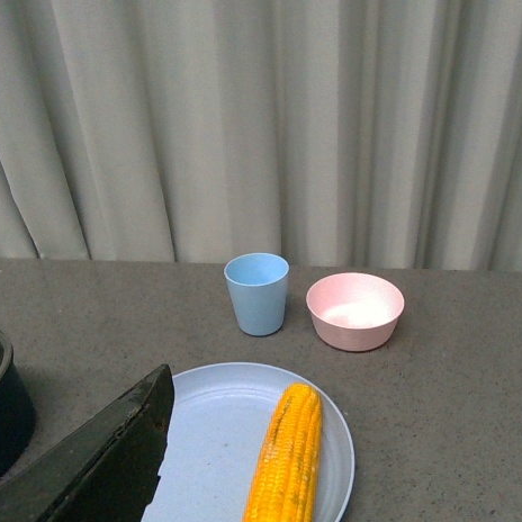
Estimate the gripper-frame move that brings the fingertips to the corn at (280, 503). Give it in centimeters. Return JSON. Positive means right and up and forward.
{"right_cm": -3.1, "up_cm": -22.8, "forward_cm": 11.6}
